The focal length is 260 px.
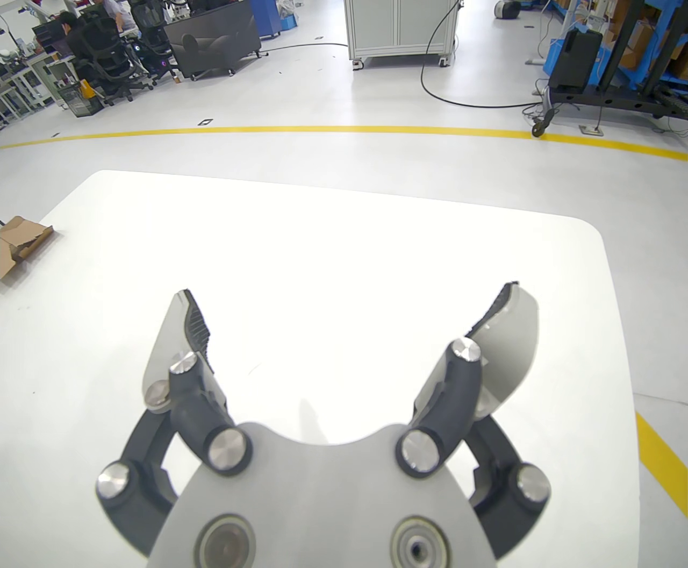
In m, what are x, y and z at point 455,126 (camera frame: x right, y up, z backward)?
(0.779, 0.953, -1.590)

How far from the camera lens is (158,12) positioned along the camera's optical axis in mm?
2487

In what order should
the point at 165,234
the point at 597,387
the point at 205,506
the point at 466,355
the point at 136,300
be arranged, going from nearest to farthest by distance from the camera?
the point at 205,506
the point at 466,355
the point at 597,387
the point at 136,300
the point at 165,234

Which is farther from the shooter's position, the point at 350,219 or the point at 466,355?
the point at 350,219

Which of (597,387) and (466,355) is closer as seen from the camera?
(466,355)

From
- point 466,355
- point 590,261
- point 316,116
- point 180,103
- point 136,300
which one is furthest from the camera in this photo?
point 180,103

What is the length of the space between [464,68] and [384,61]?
82.9cm

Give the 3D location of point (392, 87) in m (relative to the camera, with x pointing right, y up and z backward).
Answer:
(0.490, 1.590, -2.095)

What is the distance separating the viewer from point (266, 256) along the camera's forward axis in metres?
0.360

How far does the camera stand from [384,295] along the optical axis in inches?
11.68

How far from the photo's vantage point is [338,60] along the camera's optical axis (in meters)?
2.696

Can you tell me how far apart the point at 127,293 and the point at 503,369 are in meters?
0.459

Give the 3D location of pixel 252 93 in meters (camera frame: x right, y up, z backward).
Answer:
(-0.815, 1.776, -2.437)

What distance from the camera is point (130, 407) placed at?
0.889 feet

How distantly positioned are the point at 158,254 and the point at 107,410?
22.5 centimetres

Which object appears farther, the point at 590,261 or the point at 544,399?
the point at 590,261

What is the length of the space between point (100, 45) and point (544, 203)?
13.612 feet

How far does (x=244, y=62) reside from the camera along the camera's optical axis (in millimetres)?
3134

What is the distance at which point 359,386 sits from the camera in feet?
0.808

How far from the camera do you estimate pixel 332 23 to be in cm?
374.3

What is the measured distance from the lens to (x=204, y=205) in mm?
449

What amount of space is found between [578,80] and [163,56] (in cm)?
401.2

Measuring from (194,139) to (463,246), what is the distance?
2370 mm
